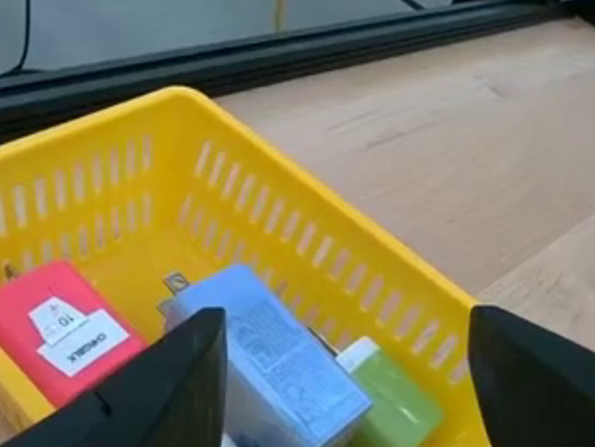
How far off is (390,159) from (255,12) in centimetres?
202.4

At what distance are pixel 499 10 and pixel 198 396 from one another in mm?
476

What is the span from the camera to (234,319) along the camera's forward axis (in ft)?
0.573

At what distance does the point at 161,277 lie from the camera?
23.5cm

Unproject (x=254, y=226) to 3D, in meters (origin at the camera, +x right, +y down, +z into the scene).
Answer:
(-0.015, 0.001, 0.225)

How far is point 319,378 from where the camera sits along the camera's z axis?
0.551ft

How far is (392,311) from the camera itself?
0.666 feet

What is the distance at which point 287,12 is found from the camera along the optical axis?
229.2cm

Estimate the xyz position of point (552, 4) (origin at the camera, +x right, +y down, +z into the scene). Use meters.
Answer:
(0.211, -0.181, 0.529)

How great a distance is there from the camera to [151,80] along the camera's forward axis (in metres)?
0.298

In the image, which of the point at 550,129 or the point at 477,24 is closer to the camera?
the point at 550,129

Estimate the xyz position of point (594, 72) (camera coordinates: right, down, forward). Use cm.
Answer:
(22.8, -11.6, 49.3)

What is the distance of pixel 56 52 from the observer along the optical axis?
5.709ft

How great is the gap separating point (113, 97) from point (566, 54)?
0.370 meters

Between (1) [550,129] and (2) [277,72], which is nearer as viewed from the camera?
(2) [277,72]

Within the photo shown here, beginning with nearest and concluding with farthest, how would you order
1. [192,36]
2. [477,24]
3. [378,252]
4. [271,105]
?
[378,252] < [271,105] < [477,24] < [192,36]

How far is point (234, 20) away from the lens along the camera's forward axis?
2.145 metres

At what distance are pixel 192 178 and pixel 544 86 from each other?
31.1 cm

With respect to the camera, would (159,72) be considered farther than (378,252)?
Yes

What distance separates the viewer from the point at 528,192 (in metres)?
0.345

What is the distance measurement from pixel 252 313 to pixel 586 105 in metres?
0.358

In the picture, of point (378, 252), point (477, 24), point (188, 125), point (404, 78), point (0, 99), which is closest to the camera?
point (378, 252)
